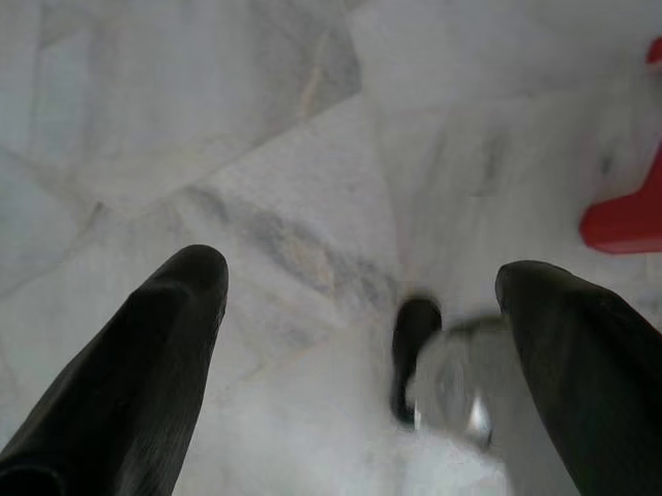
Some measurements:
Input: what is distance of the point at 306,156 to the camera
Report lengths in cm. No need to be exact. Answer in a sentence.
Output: The point at 306,156 has a depth from the camera of 65 cm.
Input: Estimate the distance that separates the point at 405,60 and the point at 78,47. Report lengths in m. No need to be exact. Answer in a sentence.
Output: A string stretched from the point at 405,60 to the point at 78,47 would measure 0.59 m.
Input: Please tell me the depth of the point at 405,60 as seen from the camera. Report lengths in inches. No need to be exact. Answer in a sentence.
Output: In camera coordinates, the point at 405,60 has a depth of 25 in.
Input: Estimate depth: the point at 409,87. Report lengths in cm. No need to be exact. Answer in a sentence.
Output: The camera sees the point at 409,87 at a depth of 64 cm.
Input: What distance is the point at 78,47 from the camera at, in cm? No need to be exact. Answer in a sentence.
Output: The point at 78,47 is at a depth of 74 cm.
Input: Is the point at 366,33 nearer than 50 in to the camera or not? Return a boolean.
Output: True
